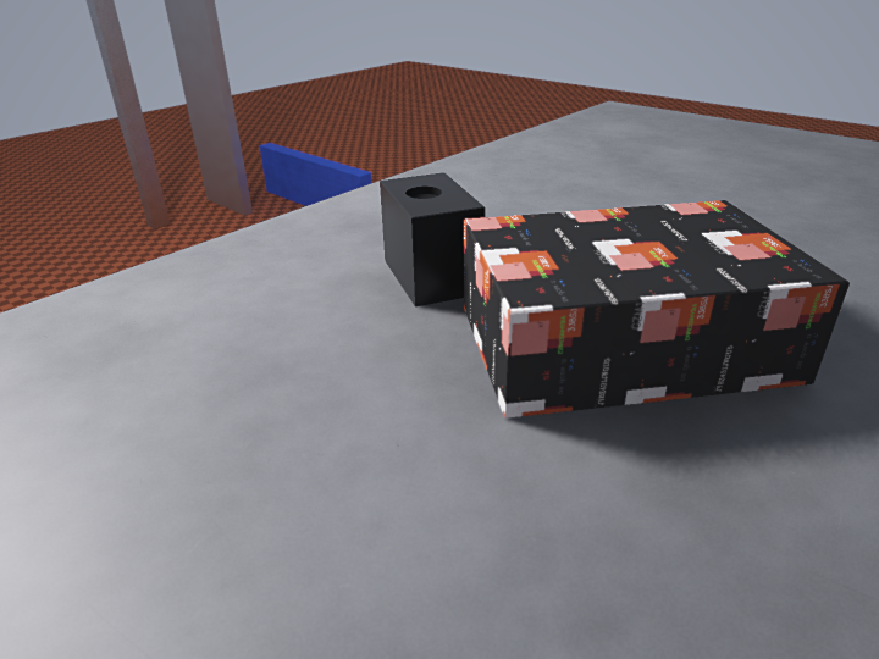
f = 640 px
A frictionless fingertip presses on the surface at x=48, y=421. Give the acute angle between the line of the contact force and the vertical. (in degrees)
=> 0
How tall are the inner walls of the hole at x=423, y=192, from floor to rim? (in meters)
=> 0.004
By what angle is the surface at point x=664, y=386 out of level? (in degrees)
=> 90
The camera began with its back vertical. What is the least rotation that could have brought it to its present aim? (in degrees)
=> 32
